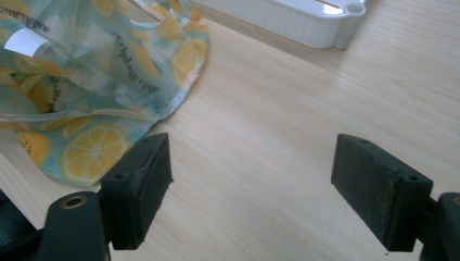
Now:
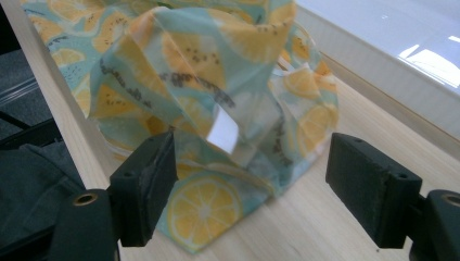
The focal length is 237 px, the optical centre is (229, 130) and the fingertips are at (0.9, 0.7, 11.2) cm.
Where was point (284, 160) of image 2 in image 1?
[147, 86]
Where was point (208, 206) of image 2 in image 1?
[98, 146]
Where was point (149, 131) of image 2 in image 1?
[28, 97]
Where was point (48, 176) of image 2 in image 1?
out of view
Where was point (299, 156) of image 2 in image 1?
[176, 87]
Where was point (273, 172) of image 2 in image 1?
[142, 99]
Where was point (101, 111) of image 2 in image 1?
out of view
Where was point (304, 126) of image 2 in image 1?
[176, 62]
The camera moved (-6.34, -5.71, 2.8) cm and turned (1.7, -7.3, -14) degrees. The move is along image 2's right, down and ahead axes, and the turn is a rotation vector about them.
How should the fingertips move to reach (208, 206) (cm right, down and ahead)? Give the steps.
Same point in image 1: (98, 146)
Lens distortion: small
Without the rotation = (98, 146) rotated by (-1.7, 7.3, 14) degrees = (134, 125)
Parallax in y = 125 − 206 = -81 px
Pixels from centre = 125 − 130 = -5 px
Depth = (focal length × move down − pixels from centre × move ahead) ÷ parallax = (237 × (-5.71) − (-5) × 2.8) ÷ (-81) = (-1353.27 − (-14)) ÷ (-81) = -1339.27 ÷ (-81) = 16.5 cm
Right of the camera = (x − centre x) × depth ÷ focal length = (208 − 229) × 16.5 ÷ 237 = -1.5 cm
Down from the camera = (y − centre y) × depth ÷ focal length = (206 − 130) × 16.5 ÷ 237 = 5.3 cm
From the fingertips = (right, down, depth) − fingertips = (-1.5, 5.3, 16.5) − (0.9, 0.7, 11.2) = (-2.4, 4.6, 5.3) cm
Between the fingers? no
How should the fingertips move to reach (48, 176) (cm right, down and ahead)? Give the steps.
Same point in image 1: out of view, so can't triangulate
Depth ≈ 24.3 cm
Right of the camera ≈ -18.8 cm
Down from the camera ≈ 4.8 cm
From the fingertips = (right, down, depth) − fingertips = (-18.8, 4.8, 24.3) − (0.9, 0.7, 11.2) = (-19.7, 4.1, 13.1) cm
Between the fingers? no
